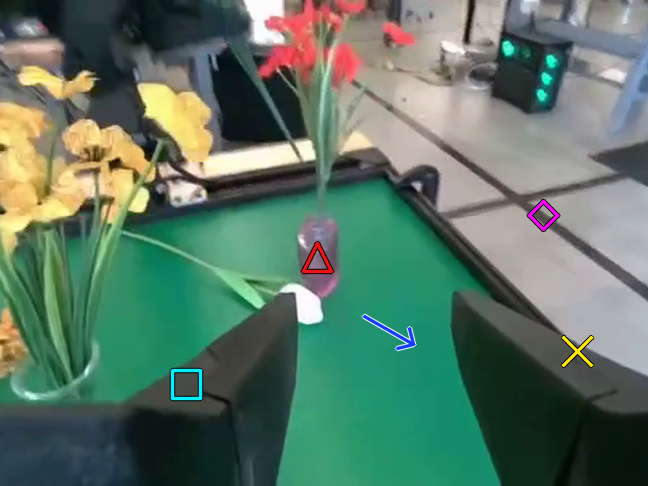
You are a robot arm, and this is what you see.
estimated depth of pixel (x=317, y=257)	46.5 cm
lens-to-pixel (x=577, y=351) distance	7.2 cm
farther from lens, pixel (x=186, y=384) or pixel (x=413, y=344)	pixel (x=413, y=344)
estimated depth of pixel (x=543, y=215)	212.7 cm
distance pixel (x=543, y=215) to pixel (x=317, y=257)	198.7 cm
